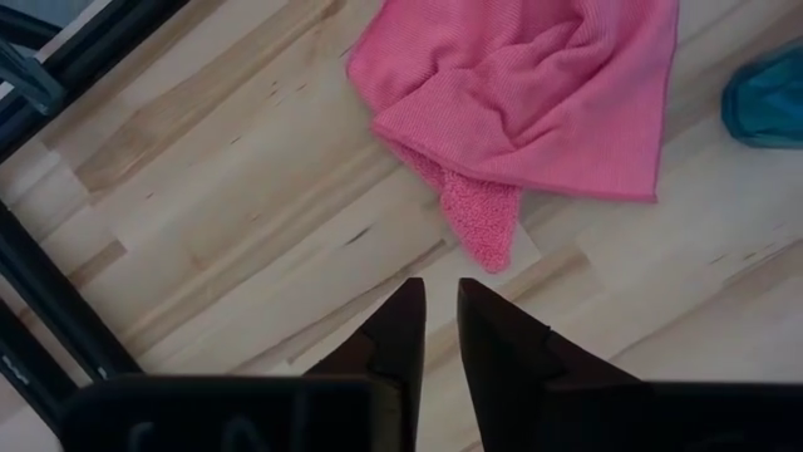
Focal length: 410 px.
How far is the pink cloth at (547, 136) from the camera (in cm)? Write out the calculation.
True size ≈ 19.1 cm
Edges: (380, 136), (660, 136)
Apparent size = 660 − 380 = 280 px
Depth = focal length × true size ÷ apparent size = 410 × 19.1 ÷ 280 = 28.0 cm
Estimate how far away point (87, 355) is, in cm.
29.3
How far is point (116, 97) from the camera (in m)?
0.29
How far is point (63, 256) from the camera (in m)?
0.30
